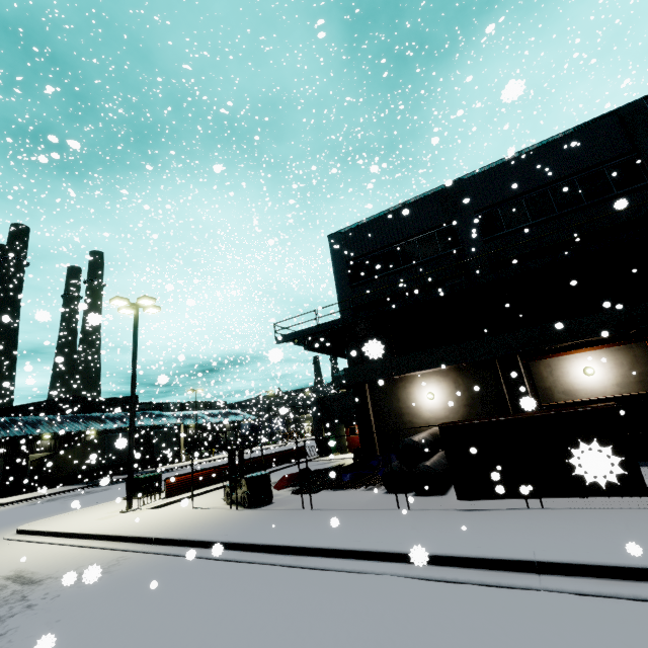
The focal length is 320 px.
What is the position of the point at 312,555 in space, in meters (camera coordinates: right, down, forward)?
(-0.26, 5.12, 7.16)

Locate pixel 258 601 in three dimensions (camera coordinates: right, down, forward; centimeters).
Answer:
(-115, 491, 572)

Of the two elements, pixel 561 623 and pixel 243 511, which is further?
pixel 243 511

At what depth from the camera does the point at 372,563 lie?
21.0ft

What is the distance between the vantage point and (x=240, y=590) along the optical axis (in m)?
6.21

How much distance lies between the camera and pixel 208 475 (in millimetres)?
18656

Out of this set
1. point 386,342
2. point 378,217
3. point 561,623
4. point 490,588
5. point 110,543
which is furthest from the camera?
point 378,217

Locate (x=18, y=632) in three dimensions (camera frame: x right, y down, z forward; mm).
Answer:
(-5502, 5557, 5840)

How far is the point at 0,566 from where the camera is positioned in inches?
390

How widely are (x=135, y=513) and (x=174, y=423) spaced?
37.2m

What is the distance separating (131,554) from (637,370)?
1967 cm

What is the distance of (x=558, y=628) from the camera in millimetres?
4074

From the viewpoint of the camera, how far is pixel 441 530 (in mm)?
7102

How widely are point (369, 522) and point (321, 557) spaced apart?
1.73 m

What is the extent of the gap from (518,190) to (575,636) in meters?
18.6

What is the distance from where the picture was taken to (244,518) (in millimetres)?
10391

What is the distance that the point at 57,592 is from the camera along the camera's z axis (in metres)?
7.35

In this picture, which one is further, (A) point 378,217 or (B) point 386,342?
(A) point 378,217

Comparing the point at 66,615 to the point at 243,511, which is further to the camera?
the point at 243,511

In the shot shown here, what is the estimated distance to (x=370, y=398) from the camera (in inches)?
750

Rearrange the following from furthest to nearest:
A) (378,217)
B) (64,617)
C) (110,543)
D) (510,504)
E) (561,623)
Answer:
(378,217) > (110,543) > (510,504) > (64,617) > (561,623)

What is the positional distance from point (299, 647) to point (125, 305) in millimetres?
17504

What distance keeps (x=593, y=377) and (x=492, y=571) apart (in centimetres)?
1263
